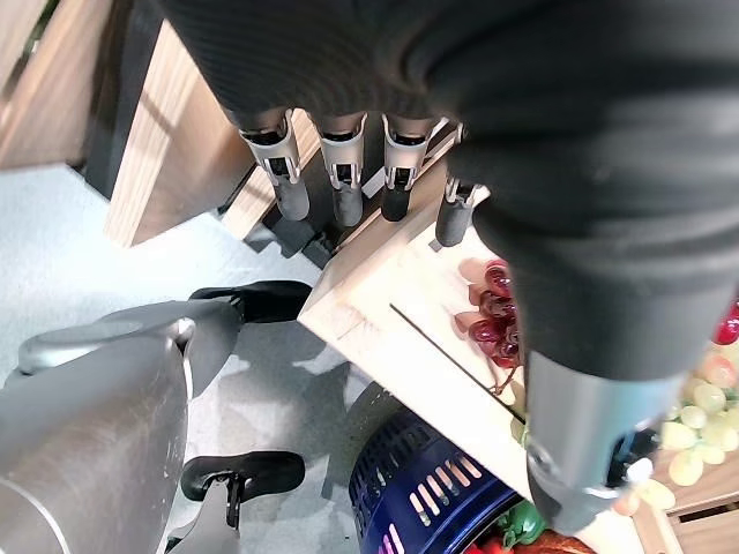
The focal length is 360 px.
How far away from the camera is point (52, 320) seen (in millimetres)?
562

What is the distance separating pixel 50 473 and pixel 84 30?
0.588 ft

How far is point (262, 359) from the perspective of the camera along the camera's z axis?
2.141 feet

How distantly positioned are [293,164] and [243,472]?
0.578m

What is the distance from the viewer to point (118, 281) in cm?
57.8

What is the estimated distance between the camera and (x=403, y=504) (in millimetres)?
430

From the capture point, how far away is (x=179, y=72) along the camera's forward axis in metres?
0.143

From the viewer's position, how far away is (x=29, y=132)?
15.0 centimetres

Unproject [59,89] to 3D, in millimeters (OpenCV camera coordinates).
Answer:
(-131, -87, 147)

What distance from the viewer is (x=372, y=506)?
484 mm

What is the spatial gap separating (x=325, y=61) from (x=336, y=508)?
0.824 m

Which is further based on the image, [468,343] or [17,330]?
[17,330]

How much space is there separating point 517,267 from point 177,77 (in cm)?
15.7

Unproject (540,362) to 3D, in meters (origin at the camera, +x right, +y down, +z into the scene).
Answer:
(0.032, 0.012, 0.070)

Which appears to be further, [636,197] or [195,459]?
[195,459]

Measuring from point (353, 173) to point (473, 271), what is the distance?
0.170 metres

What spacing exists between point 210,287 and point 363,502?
16.15 inches

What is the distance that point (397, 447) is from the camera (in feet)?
1.692

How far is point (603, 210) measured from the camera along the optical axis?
0.159 ft

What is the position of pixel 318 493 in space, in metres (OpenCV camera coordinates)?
(-0.118, 0.386, 0.720)

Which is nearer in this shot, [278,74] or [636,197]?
[636,197]

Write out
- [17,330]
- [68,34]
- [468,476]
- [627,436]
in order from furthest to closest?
[17,330]
[468,476]
[68,34]
[627,436]

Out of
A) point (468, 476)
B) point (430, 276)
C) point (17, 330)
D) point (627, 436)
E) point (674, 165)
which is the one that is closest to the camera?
point (674, 165)
